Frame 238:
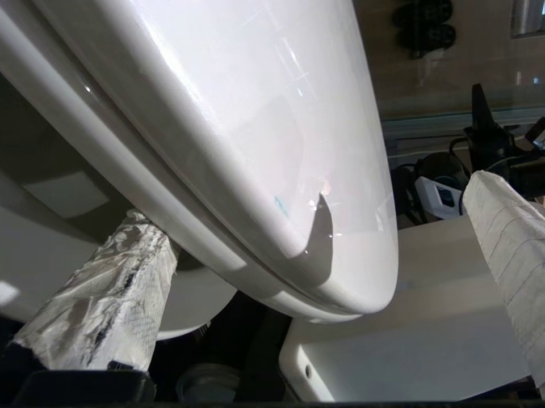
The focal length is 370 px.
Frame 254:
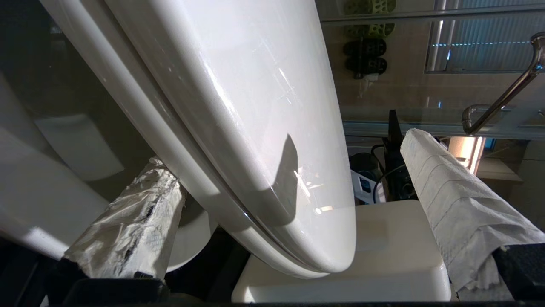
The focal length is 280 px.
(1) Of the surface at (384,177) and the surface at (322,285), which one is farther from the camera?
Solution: The surface at (384,177)
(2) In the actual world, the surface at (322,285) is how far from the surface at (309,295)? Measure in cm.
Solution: 2.2 cm
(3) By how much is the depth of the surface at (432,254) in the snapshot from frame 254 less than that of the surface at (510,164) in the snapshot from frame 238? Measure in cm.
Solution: 23.5 cm
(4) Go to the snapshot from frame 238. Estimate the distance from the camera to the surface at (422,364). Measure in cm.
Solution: 31.6 cm
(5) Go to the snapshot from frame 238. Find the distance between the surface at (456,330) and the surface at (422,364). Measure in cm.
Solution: 4.6 cm
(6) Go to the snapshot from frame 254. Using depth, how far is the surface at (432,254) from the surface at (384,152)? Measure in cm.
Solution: 35.8 cm
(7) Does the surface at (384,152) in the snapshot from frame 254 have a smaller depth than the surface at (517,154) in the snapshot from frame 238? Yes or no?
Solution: No
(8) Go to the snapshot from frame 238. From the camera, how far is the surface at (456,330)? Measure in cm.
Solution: 29.7 cm
